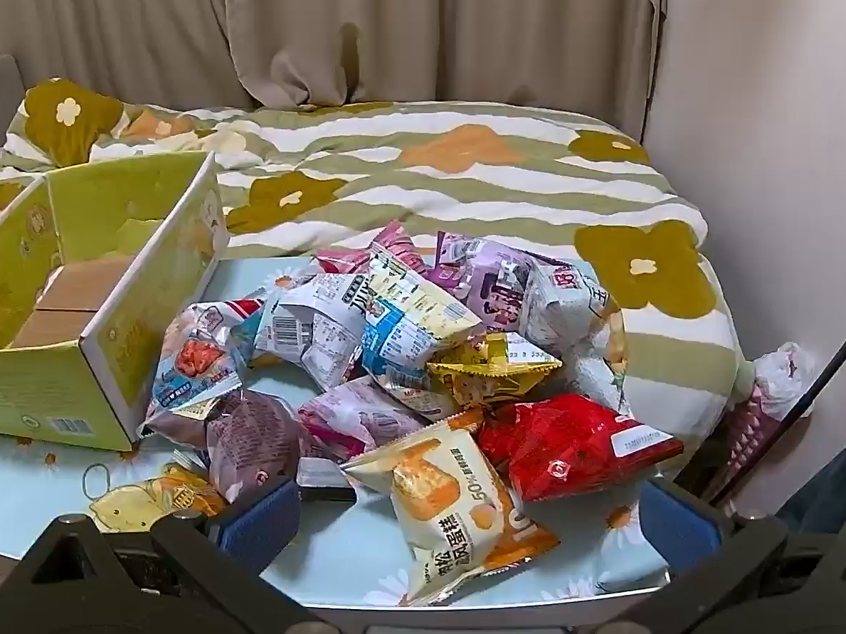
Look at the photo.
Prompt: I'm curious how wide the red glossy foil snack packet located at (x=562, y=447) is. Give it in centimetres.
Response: 5.9 cm

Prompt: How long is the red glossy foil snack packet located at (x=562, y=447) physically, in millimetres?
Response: 101 mm

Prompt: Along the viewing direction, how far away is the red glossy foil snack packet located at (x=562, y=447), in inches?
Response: 11.2 in

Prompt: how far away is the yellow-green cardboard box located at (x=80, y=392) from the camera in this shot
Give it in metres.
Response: 0.295 m

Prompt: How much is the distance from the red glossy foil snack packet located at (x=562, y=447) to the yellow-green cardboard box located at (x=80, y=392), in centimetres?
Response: 32.1 cm

